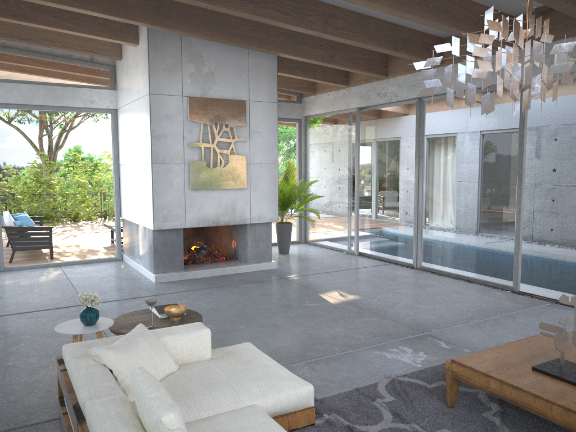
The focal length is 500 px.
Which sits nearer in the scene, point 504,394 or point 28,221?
point 504,394

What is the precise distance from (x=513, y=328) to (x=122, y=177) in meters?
6.55

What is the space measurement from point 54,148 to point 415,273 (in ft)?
20.5

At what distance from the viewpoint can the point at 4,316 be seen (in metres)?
5.59

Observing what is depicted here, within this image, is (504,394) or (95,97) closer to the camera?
(504,394)

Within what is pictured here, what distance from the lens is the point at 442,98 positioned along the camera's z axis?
24.6 feet

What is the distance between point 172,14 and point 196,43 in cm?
83

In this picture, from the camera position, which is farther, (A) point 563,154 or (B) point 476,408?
(A) point 563,154

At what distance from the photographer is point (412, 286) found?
6.93m

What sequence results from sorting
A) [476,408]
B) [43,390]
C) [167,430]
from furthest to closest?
[43,390] → [476,408] → [167,430]

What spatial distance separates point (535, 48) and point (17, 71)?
798 centimetres

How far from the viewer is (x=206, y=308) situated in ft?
19.3

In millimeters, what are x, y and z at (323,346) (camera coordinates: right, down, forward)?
(327, 1210, 4635)

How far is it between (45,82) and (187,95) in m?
2.71

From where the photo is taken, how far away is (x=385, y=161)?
868cm

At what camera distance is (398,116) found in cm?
835

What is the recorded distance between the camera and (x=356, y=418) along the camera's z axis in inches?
129

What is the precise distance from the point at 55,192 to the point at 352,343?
6.06 meters

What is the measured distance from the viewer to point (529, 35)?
2413 mm

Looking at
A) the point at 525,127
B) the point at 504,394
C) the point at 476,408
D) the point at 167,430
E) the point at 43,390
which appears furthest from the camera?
the point at 525,127

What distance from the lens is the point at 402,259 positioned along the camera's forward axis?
8.45 m

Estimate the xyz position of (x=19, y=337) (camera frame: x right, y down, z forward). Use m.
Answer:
(-2.63, 1.20, 4.90)

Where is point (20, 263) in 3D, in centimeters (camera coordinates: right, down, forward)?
(-440, 78, 821)
